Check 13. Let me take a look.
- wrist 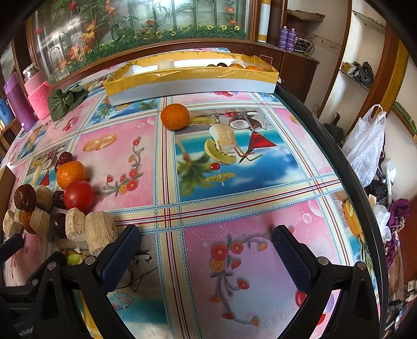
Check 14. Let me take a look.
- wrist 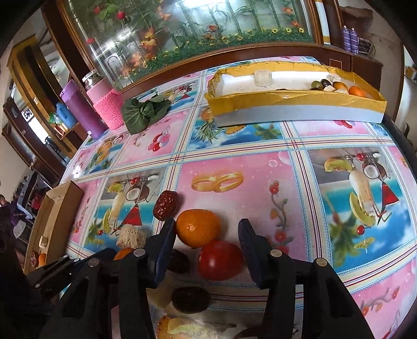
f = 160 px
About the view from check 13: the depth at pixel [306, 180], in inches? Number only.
5.4
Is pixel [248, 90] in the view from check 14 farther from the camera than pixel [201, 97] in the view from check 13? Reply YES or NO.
YES
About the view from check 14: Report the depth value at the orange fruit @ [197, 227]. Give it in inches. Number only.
4.3
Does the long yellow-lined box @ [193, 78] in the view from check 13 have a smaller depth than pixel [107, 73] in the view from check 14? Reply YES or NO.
YES
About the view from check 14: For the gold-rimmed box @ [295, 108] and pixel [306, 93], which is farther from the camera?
gold-rimmed box @ [295, 108]
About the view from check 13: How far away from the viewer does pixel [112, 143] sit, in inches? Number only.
6.6
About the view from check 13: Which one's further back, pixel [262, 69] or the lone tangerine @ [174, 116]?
pixel [262, 69]
